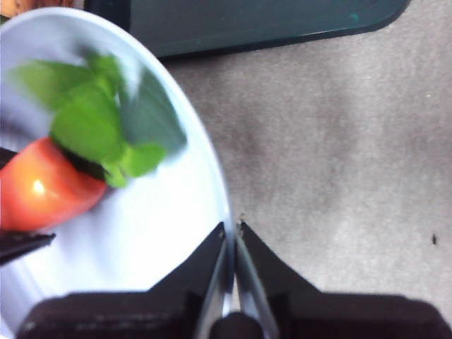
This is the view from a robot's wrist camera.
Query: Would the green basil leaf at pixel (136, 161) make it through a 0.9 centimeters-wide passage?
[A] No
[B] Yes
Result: A
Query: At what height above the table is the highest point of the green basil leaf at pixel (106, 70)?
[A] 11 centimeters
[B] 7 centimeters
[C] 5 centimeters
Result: A
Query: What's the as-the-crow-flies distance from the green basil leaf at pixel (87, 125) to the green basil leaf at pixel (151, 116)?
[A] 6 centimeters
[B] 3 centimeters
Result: B
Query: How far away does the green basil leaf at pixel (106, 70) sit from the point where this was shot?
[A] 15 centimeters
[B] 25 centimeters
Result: A
